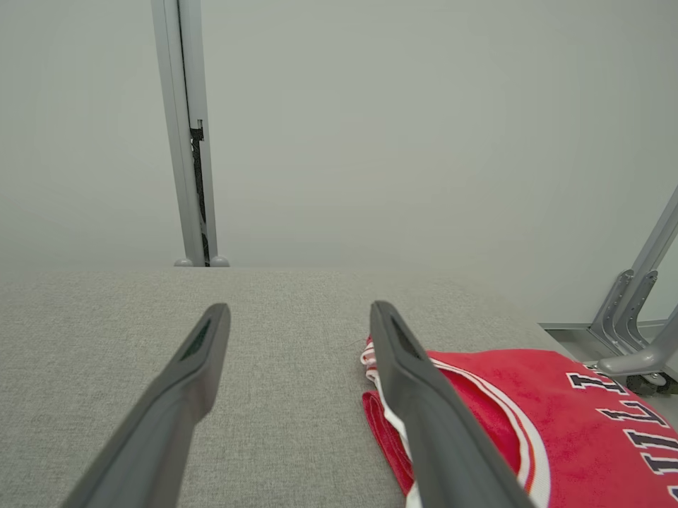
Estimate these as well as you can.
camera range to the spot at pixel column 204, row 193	60.2 cm
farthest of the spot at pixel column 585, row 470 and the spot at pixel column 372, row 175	the spot at pixel column 372, row 175
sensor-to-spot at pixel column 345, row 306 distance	35.7 cm
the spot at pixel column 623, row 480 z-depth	19.9 cm
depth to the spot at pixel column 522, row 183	70.2 cm
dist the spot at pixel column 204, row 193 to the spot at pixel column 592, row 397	57.7 cm
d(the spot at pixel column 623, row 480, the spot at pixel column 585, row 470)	1.9 cm
